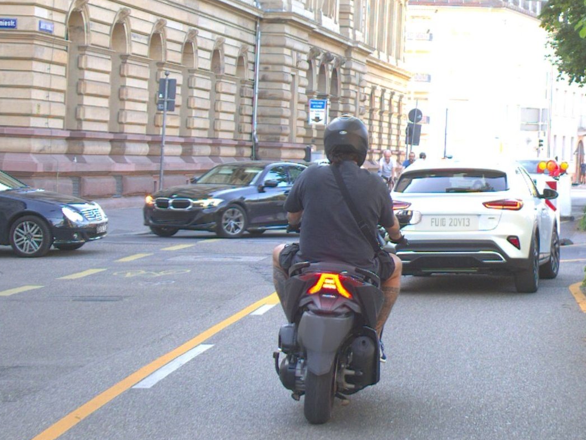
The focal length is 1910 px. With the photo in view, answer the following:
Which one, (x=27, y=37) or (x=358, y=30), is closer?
(x=27, y=37)

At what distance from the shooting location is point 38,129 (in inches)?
1479

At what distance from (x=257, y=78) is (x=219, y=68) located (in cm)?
624

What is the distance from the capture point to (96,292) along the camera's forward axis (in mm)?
21522

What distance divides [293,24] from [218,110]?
7667 mm

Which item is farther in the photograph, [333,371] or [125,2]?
[125,2]

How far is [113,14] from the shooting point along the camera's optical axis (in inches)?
1634

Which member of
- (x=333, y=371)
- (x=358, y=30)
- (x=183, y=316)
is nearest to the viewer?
(x=333, y=371)

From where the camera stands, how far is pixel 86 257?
1096 inches

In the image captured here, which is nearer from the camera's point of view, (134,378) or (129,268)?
(134,378)

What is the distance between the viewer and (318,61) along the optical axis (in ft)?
201

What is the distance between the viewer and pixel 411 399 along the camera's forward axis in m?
11.7

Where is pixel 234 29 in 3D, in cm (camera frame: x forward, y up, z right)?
(5349, 529, -165)

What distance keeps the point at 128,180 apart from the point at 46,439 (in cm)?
3276

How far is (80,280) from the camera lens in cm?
2342

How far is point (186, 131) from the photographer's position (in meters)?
48.7

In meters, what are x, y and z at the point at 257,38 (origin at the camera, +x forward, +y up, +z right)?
(56.96, 5.35, -1.07)

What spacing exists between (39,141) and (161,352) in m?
23.3

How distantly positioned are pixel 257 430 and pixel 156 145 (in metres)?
35.3

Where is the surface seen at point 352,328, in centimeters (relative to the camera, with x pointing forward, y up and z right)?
(1010, -57, 31)

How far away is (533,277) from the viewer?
20641 mm

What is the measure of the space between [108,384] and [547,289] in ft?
29.2

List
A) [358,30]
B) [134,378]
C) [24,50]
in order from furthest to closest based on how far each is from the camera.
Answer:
[358,30] → [24,50] → [134,378]
